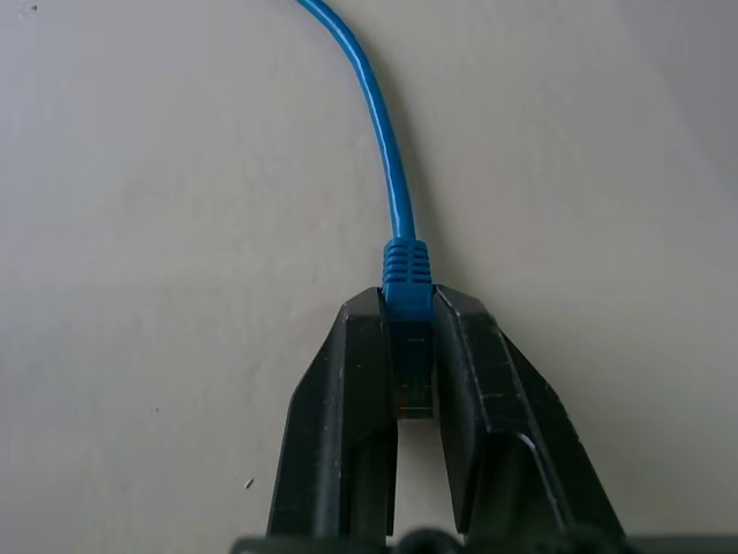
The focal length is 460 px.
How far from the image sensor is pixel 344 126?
0.424ft

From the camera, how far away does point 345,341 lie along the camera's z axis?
0.243 ft

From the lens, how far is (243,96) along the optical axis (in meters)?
0.14

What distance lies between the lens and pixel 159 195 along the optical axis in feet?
0.40

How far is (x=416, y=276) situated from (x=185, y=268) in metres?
0.06

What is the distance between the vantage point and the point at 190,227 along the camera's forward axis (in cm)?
11.7

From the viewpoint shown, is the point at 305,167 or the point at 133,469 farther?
the point at 305,167

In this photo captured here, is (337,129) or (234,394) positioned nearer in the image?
(234,394)

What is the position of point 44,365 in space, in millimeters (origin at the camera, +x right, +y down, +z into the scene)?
(-74, 20, 102)

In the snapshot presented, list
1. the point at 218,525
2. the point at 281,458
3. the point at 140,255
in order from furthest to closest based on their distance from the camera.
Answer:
the point at 140,255 → the point at 218,525 → the point at 281,458

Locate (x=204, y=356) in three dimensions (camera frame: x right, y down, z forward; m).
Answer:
(-0.037, 0.018, 0.103)

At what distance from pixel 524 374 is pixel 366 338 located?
2.5cm

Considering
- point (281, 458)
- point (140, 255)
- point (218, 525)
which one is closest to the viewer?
point (281, 458)

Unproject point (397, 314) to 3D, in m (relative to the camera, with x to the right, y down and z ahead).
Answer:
(0.006, 0.007, 0.093)

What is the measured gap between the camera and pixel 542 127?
0.422ft

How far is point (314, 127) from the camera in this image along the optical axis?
129 millimetres

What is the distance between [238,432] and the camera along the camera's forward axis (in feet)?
0.31

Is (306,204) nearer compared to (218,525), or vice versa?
(218,525)

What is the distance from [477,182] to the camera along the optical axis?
0.12m

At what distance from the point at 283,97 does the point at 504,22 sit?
7.7 centimetres

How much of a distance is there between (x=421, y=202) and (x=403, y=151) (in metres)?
0.02

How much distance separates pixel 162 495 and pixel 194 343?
0.105 feet
